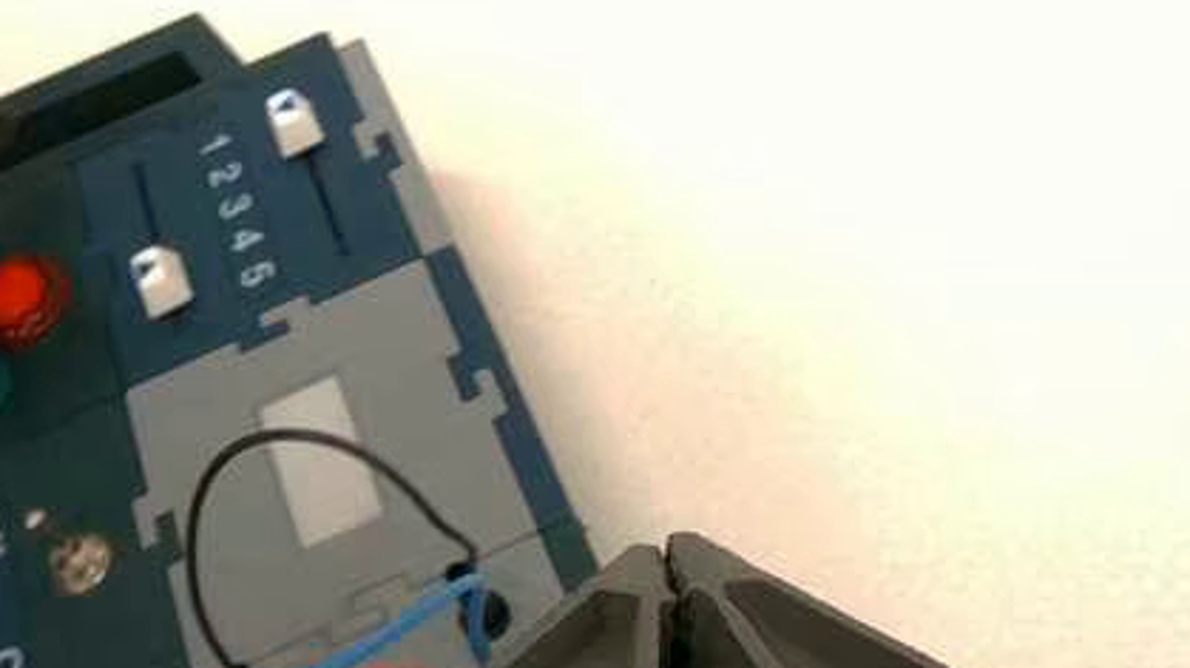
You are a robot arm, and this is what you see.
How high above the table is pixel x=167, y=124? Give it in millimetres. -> approx. 87 millimetres
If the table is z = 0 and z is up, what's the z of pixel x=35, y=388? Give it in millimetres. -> approx. 86 millimetres
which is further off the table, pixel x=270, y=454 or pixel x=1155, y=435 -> pixel x=270, y=454
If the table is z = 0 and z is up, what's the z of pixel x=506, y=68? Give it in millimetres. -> approx. 0 millimetres
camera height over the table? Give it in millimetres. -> approx. 379 millimetres
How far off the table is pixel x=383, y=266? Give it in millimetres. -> approx. 86 millimetres
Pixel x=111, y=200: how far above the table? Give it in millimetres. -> approx. 86 millimetres
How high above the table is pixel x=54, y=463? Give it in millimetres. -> approx. 86 millimetres
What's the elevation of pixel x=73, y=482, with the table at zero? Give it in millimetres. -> approx. 85 millimetres
